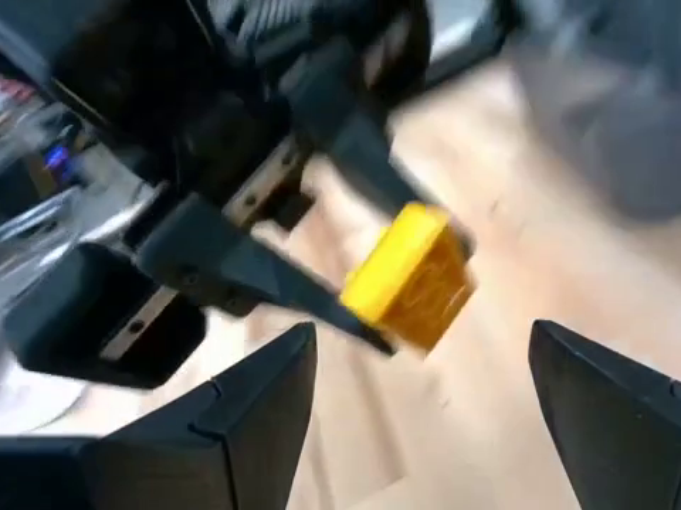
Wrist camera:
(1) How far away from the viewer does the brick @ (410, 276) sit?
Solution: Close to 11.1 cm.
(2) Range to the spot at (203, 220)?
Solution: The depth is 14.3 cm.
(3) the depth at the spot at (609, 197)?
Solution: About 27.7 cm from the camera.
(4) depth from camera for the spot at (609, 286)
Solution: 25.0 cm or so.
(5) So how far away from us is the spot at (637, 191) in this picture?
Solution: About 25.4 cm from the camera.
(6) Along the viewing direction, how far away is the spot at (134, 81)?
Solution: Around 14.5 cm.
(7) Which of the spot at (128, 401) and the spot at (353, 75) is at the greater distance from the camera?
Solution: I'd go with the spot at (128, 401).
